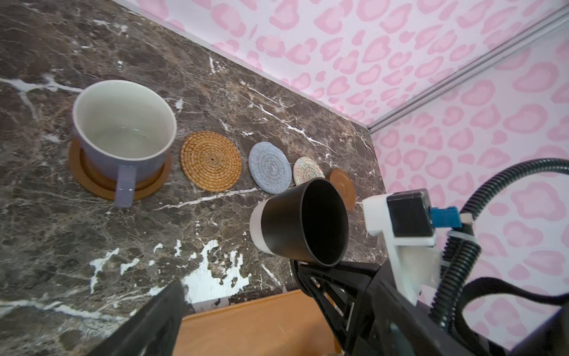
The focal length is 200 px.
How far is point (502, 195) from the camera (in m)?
0.535
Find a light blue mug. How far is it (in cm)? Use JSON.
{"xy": [123, 117], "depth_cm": 25.0}
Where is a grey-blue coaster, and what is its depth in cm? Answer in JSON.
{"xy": [269, 166], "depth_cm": 41.7}
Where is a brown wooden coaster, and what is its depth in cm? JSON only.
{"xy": [210, 160], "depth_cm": 34.4}
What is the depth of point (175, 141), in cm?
32.4
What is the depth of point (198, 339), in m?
0.256
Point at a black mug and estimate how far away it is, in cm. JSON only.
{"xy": [299, 221], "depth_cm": 19.3}
